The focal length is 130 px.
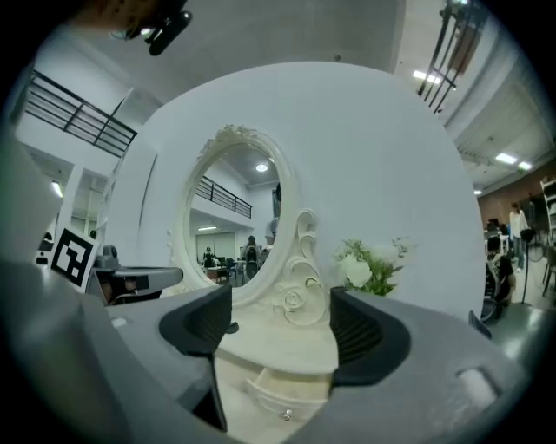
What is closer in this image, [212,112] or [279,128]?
[279,128]

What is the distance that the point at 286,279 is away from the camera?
0.334 m

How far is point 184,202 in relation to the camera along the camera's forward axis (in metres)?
0.520

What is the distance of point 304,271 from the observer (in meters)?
0.324

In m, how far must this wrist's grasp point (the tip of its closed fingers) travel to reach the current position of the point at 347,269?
0.180

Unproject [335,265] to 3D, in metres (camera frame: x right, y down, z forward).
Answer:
(0.144, 0.113, 0.311)

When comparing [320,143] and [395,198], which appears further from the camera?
[320,143]

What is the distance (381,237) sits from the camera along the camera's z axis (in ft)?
0.966

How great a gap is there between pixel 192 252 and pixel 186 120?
40.55 inches

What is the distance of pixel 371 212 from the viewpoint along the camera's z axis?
0.314 metres

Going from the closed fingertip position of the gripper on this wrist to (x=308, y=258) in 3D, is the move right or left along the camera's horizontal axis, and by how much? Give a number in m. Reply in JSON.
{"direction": "right", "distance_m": 0.082}

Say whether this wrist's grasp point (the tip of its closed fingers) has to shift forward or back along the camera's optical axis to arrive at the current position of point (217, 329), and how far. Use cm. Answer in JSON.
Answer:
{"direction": "back", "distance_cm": 4.3}

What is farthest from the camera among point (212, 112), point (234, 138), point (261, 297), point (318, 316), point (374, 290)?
point (212, 112)

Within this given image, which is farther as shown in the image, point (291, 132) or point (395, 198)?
point (291, 132)

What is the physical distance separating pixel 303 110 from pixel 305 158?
10.16 inches

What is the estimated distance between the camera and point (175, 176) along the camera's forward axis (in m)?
0.580

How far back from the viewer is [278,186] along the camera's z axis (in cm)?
42.2

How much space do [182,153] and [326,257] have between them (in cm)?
88.6

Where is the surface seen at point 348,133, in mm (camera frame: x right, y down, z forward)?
(239, -305, 373)

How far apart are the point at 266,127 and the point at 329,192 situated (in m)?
0.373

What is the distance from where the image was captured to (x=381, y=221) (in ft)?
0.992

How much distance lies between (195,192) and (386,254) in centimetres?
71.3

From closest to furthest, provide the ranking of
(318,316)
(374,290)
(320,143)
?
(374,290), (318,316), (320,143)

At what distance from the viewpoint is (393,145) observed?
0.329m

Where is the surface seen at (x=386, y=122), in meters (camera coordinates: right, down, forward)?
(0.412, -0.384, 0.349)

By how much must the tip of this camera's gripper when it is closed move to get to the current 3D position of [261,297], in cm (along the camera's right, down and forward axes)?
(-4.3, 16.2, 23.5)

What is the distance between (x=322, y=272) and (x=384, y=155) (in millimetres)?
415
